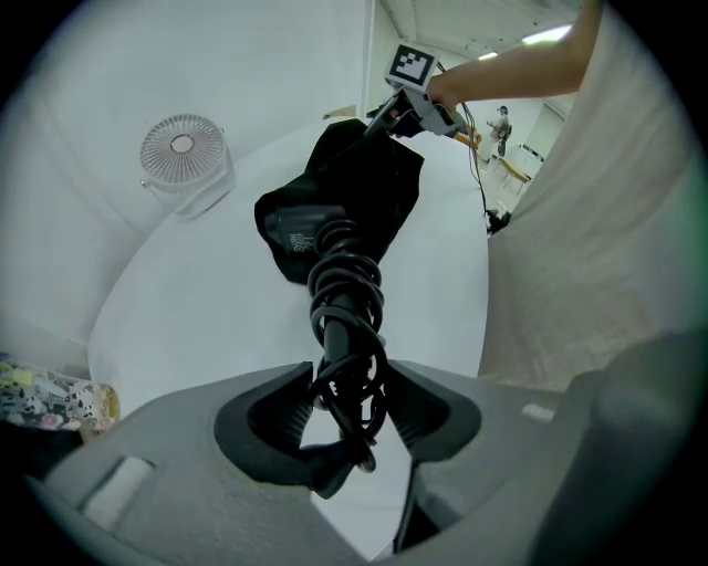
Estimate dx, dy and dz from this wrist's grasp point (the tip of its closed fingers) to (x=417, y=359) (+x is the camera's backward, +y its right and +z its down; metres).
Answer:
(-0.036, 0.057, 0.023)

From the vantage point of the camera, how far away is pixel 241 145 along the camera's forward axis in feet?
1.285

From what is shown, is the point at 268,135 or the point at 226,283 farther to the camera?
the point at 268,135

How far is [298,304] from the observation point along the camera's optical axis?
0.169 metres

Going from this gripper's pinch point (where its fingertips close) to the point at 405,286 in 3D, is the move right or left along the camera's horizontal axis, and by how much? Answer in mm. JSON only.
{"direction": "right", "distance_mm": 54}

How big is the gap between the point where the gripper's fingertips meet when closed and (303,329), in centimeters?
7.2

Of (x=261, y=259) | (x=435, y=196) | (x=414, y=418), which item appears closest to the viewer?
(x=414, y=418)

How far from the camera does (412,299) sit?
17.6 cm

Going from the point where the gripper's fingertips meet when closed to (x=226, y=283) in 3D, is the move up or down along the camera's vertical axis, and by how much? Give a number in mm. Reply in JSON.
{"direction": "up", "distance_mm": 50}

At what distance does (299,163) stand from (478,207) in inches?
15.37

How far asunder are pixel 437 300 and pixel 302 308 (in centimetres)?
14.8

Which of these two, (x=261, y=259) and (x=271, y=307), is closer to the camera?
(x=271, y=307)

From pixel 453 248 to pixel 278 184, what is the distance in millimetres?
321

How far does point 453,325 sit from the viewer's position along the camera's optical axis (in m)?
0.163

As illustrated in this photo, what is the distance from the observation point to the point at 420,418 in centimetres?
6.4

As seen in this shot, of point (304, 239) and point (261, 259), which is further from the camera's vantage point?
point (261, 259)

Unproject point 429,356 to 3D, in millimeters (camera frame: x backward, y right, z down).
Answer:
(-148, 78, 75)

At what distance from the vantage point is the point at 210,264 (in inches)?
7.48

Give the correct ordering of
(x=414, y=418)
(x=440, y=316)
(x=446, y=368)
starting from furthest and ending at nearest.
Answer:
(x=440, y=316), (x=446, y=368), (x=414, y=418)

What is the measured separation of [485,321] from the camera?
0.543ft

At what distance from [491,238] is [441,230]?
0.332 feet

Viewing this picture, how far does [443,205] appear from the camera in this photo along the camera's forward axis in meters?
0.260

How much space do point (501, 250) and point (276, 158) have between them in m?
0.507

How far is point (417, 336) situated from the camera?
0.157 meters

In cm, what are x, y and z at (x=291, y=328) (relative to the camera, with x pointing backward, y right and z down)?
(-15.7, -5.8, 4.7)

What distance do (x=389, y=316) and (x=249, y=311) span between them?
0.490 feet

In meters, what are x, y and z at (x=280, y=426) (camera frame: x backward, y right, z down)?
(-0.064, -0.035, 0.073)
